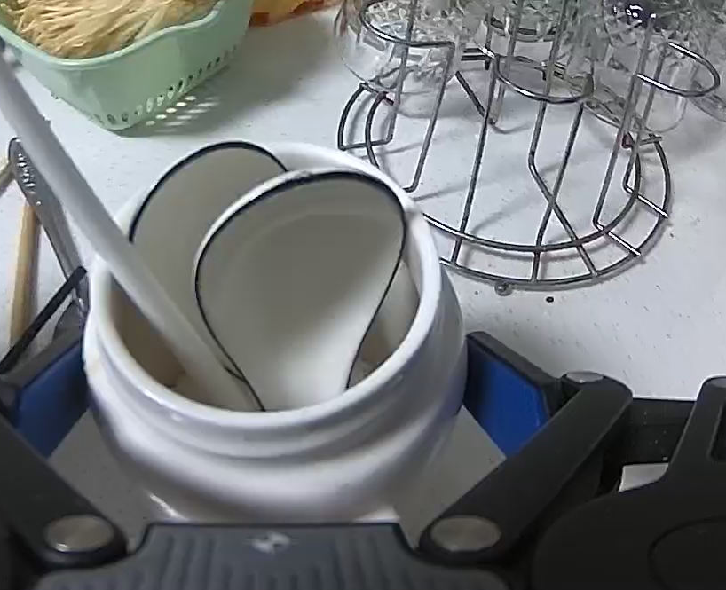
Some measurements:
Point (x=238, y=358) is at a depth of 0.121 m.
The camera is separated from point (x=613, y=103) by 0.308 m.
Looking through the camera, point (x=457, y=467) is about 0.206 m away.
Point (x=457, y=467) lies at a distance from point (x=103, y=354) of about 0.133 m.
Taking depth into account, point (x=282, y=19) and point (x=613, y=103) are 0.208 m apart.
